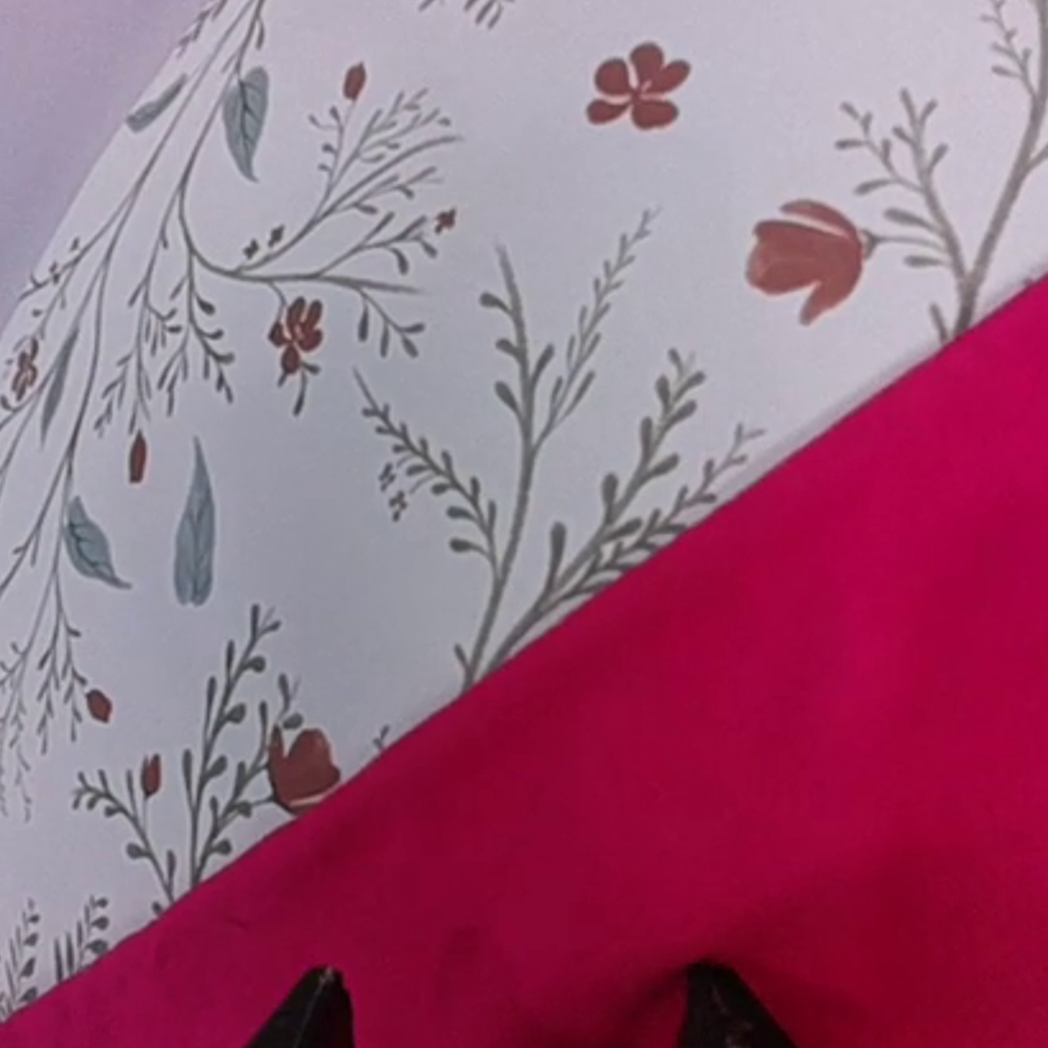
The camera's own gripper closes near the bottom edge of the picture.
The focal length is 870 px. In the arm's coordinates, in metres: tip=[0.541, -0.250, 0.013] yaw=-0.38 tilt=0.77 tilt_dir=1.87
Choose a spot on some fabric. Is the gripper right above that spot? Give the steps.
Fabric: at (952, 742)
Spot straight below the gripper: (559, 981)
Offset right in the picture: about 0.047 m
Offset up in the picture: about 0.032 m
Picture right, in the arm's axes = (cos(yaw), sin(yaw)) = (cos(-0.38), sin(-0.38)) = (0.929, -0.371)
Picture up, in the arm's axes = (-sin(yaw), cos(yaw)) = (0.371, 0.929)
Move = offset right * picture right + offset up * picture up = 0.047 * (0.929, -0.371) + 0.032 * (0.371, 0.929) = (0.056, 0.012) m
Target = tip + move = (0.541, -0.250) + (0.056, 0.012) = (0.597, -0.238) m
Length of the move = sqrt(0.056^2 + 0.012^2) = 0.057 m
Lined up (within 0.02 m)? 0.057 >= 0.02, so no
